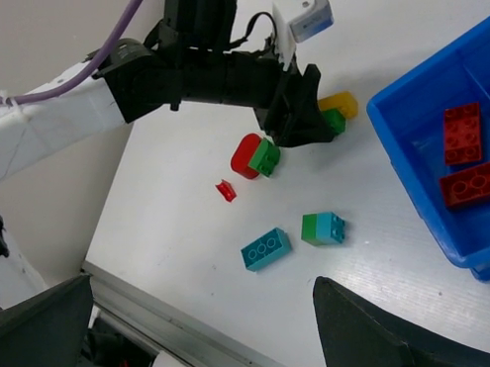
1. Viewing the camera frame correctly, on which side of the gripper is the green lego at (334, 118), left or right?
right
2. A card covers exactly one half of the image, right or left. Which half must it be if the green lego at (334, 118) is hidden?
right
3. Seen through the front of a slide of this image, which side holds the yellow brick at (343, 101), right or left?
right
